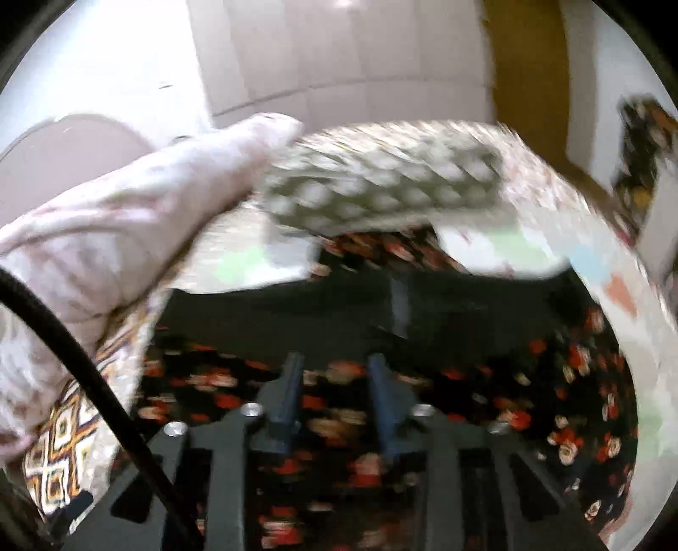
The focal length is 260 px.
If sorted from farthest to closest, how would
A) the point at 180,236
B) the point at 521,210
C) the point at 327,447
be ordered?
the point at 180,236
the point at 521,210
the point at 327,447

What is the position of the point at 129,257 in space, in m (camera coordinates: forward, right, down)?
(0.339, -0.350, -0.058)

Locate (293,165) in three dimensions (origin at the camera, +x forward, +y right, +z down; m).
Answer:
(0.363, -0.064, -0.195)

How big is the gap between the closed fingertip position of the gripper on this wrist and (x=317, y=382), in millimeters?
66

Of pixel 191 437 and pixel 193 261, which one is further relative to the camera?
pixel 193 261

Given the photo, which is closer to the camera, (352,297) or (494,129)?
(352,297)

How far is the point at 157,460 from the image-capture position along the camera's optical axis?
0.056m

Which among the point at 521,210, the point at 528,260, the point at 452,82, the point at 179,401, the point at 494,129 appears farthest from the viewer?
the point at 452,82

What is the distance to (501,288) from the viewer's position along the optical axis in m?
0.223

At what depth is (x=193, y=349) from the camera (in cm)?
22.7

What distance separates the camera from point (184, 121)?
4.545 ft

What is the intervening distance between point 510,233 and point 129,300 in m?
0.682

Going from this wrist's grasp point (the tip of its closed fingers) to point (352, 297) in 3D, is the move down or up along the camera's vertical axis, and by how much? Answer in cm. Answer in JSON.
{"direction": "up", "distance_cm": 3.1}

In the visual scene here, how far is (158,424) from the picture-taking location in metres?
0.172

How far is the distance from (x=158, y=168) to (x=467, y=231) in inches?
21.59

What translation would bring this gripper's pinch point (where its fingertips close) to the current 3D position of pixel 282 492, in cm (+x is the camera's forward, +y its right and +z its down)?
(0.3, -3.5, 9.7)

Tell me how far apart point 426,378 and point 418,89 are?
1968mm

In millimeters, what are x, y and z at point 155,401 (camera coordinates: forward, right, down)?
(188, -170, 104)

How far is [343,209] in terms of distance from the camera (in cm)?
37.1

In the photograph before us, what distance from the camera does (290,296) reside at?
26.8 centimetres

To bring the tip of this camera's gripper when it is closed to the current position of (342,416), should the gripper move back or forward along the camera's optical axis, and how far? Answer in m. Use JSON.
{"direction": "forward", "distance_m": 0.032}

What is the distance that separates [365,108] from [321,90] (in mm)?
350

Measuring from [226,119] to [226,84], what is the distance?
0.318 metres

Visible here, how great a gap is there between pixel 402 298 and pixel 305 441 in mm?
154

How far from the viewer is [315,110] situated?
1.576m

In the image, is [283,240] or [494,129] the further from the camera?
[494,129]

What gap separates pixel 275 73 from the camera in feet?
4.472
